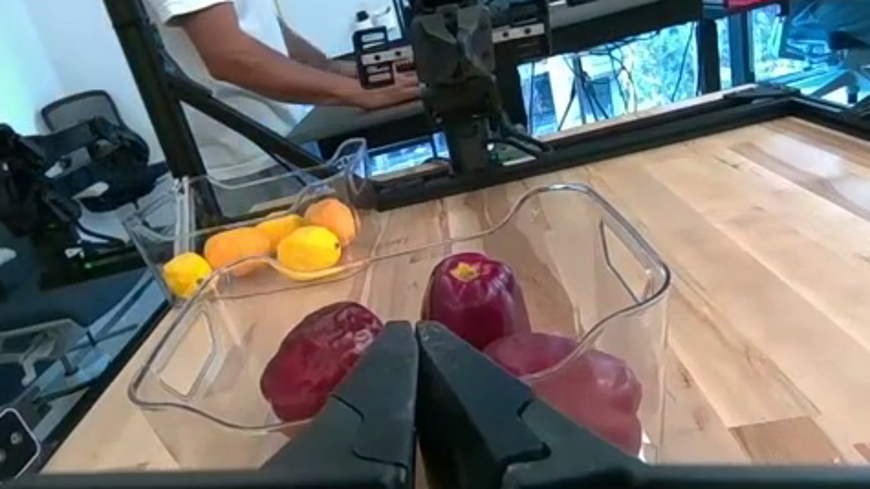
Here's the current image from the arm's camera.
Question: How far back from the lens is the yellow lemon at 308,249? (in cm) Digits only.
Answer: 61.2

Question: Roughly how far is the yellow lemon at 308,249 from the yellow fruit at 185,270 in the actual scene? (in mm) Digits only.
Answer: 137

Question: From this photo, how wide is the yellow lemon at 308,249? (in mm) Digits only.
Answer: 67

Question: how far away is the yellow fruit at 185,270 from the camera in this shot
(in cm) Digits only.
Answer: 63.5

